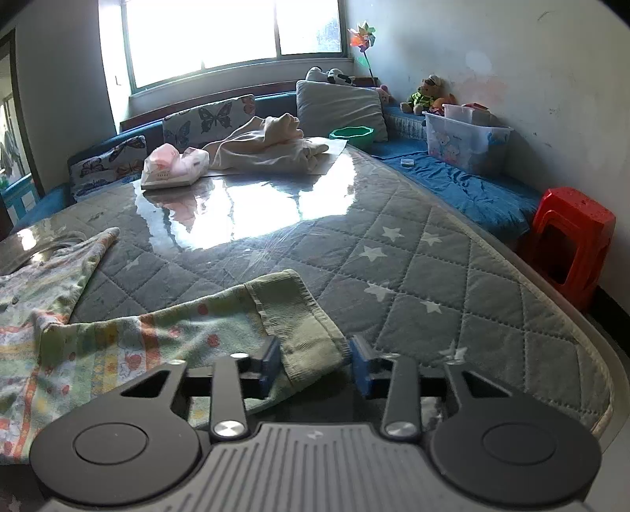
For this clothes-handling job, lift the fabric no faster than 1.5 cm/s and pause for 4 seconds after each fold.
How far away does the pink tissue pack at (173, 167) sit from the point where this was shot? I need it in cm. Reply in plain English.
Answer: The pink tissue pack at (173, 167) sits 42.7 cm from the camera.
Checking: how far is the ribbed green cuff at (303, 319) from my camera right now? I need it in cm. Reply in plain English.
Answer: In this image, the depth of the ribbed green cuff at (303, 319) is roughly 18.6 cm.
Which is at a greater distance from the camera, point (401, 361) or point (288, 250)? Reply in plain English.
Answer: Between point (401, 361) and point (288, 250), the more distant from the lens is point (288, 250).
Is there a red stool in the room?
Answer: Yes, on the right.
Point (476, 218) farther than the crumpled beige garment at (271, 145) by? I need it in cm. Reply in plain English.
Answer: Subtracting the depth of the crumpled beige garment at (271, 145) from that of point (476, 218) gives 40.4 cm.
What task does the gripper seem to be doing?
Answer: It seems to be handling or folding a patterned piece of clothing on the table.
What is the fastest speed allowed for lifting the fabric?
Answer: 1.5 cm/s
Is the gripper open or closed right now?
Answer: The gripper is open, with its two fingers spread apart.
